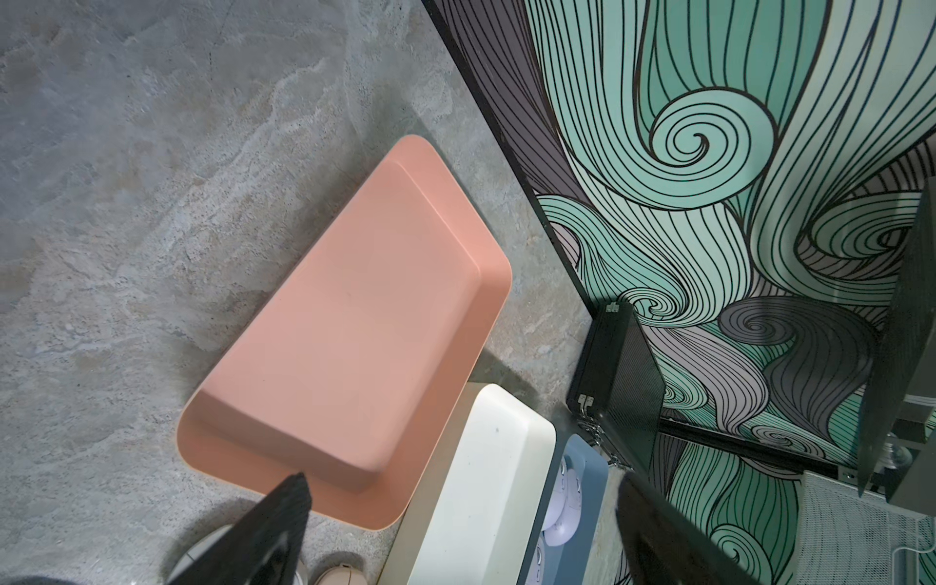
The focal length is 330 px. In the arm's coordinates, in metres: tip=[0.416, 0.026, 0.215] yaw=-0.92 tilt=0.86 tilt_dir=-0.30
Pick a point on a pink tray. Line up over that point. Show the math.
Pink tray: at (329, 393)
Spot straight below the gripper: (272, 369)
Offset right in the picture: about 0.042 m
Offset up in the picture: about -0.026 m
Picture right, in the arm's axes = (cos(yaw), sin(yaw)) = (cos(-0.92), sin(-0.92)) = (0.606, -0.796)
Picture up, in the arm's axes = (-sin(yaw), cos(yaw)) = (0.796, 0.606)
Move = offset right * picture right + offset up * picture up = 0.042 * (0.606, -0.796) + (-0.026) * (0.796, 0.606) = (0.005, -0.049) m
New position = tip + move = (0.416, 0.026) + (0.005, -0.049) = (0.421, -0.023) m
Length of the move = sqrt(0.005^2 + (-0.049)^2) = 0.049 m
Lined up before moving (within 0.02 m)? 0.049 >= 0.02, so no
